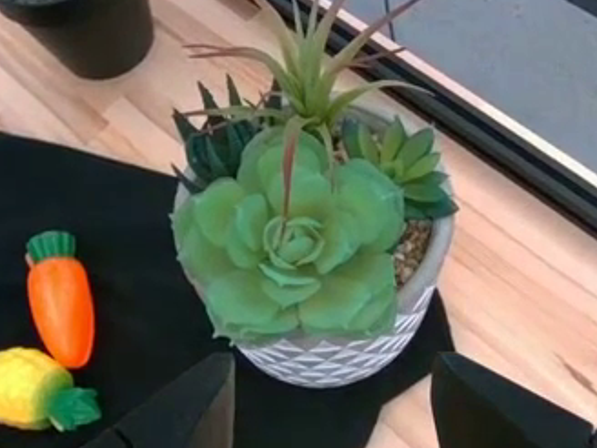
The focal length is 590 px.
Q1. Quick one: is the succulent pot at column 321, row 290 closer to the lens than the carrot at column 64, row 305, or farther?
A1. closer

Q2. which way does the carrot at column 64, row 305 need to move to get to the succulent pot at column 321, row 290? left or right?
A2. right

